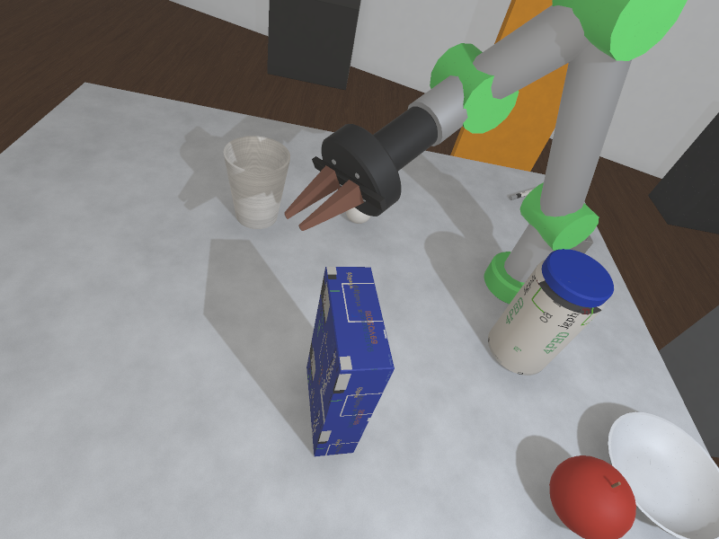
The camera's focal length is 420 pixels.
(1) At what distance from the camera does the cup at pixel <256, 186> appear (mm)? No need to be exact. Reply in plain English.
Solution: The camera is separated from the cup at pixel <256, 186> by 545 mm.
(2) is the jar at pixel <549, 311> nearer to camera compared to the box at pixel <346, 359>
(yes/no)
Solution: no
(3) Find how much deeper the spot at <598, 249> is than the spot at <592, 448> in this image. Report lengths in mm. No need to be exact. Reply in plain English.
Solution: The depth gap between the spot at <592, 448> and the farther spot at <598, 249> is 256 mm.
